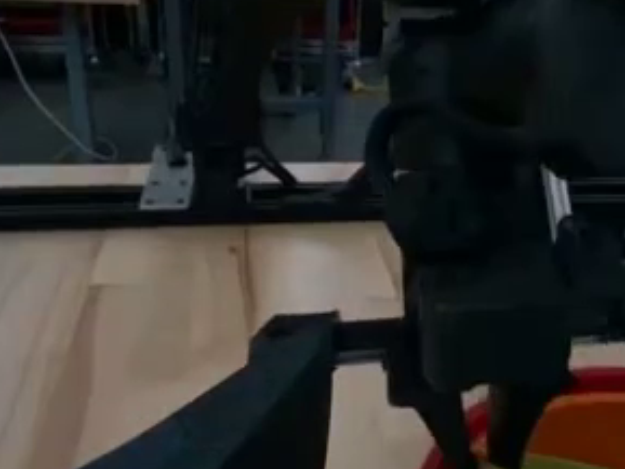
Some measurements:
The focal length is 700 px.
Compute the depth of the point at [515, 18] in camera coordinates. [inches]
8.1 in
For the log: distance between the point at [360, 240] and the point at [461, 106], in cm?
52.9 cm
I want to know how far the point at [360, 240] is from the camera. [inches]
30.3 in
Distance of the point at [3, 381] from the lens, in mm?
563 mm
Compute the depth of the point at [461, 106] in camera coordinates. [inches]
9.6 in
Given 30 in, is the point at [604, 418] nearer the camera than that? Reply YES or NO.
YES
